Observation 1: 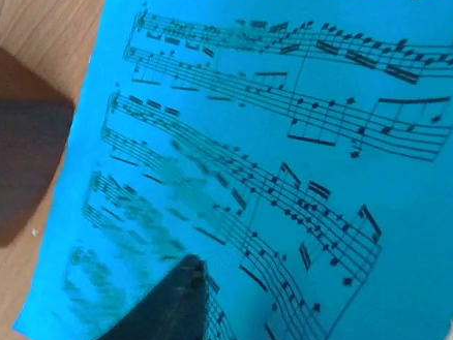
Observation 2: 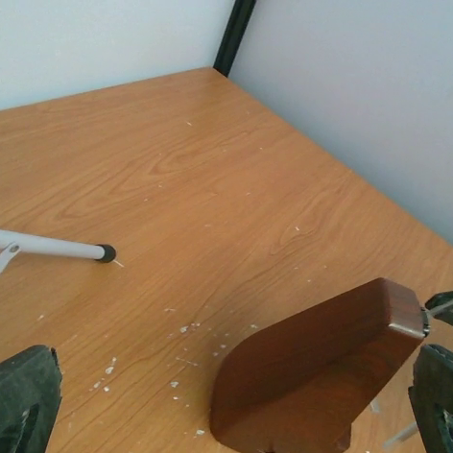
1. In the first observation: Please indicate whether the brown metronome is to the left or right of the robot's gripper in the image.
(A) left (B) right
(A) left
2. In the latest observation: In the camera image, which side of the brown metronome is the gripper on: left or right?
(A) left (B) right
(A) left
